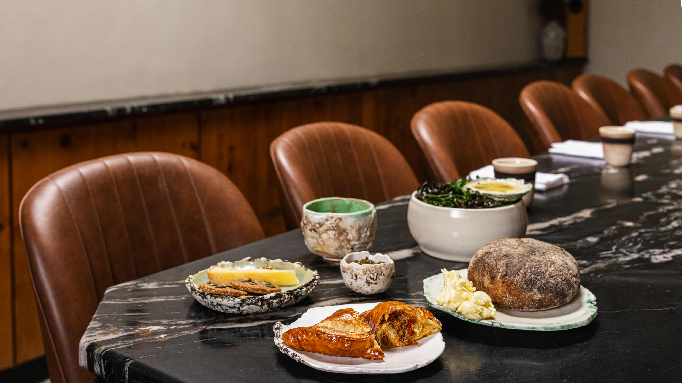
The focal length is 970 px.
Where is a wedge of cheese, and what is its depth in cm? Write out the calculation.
Position in the image: (252, 274)
Opposite edges: (208, 274), (297, 279)
Apparent size = √((297 - 208)² + (279 - 274)²) = 89 px
Actual size ≈ 13.1 cm
Distance = focal length · actual size / apparent size = 970 · 13.1 / 89 = 142.8 cm
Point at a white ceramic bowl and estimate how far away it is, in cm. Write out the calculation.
Position in the image: (462, 228)
Opposite edges: (410, 230), (527, 224)
Apparent size = √((527 - 410)² + (230 - 224)²) = 117 px
Actual size ≈ 19.0 cm
Distance = focal length · actual size / apparent size = 970 · 19.0 / 117 = 157.5 cm
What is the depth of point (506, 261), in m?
1.356
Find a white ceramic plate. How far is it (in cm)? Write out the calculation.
Position in the image: (526, 319)
Opposite edges: (426, 300), (594, 317)
Apparent size = √((594 - 426)² + (317 - 300)²) = 169 px
Actual size ≈ 23.3 cm
Distance = focal length · actual size / apparent size = 970 · 23.3 / 169 = 133.7 cm
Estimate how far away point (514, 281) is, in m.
1.337
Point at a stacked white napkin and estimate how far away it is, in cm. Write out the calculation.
Position in the image: (539, 178)
Opposite edges: (469, 173), (567, 182)
Apparent size = √((567 - 469)² + (182 - 173)²) = 98 px
Actual size ≈ 22.3 cm
Distance = focal length · actual size / apparent size = 970 · 22.3 / 98 = 220.7 cm
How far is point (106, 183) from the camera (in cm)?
179.2
